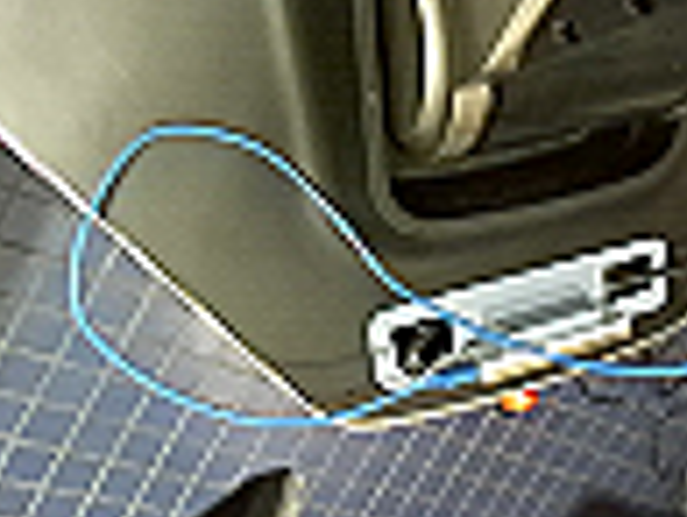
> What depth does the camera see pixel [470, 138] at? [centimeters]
29.3 centimetres
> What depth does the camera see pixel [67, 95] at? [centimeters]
30.6 centimetres
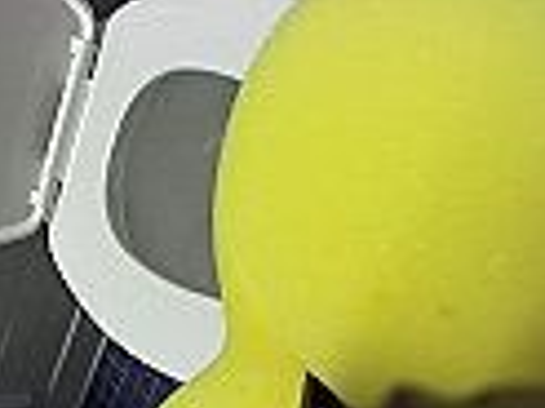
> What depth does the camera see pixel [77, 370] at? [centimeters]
103.2 centimetres
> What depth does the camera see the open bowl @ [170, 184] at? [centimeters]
48.7 centimetres
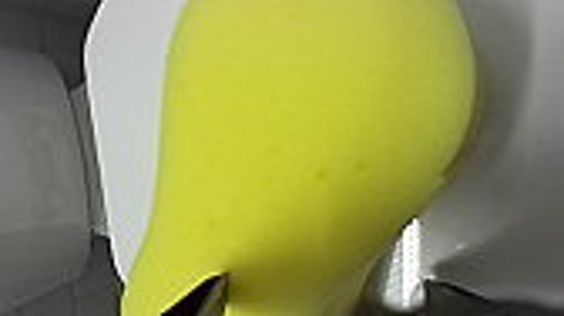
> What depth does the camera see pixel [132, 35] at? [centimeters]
24.8 centimetres
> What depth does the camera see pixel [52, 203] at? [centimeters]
39.9 centimetres
